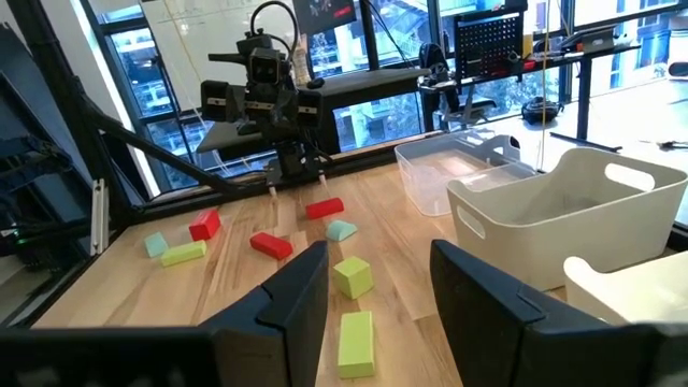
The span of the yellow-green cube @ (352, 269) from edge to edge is 4.2 cm.
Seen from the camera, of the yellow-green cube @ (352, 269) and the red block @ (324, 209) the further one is the red block.
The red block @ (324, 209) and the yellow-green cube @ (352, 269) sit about 22.5 cm from each other.
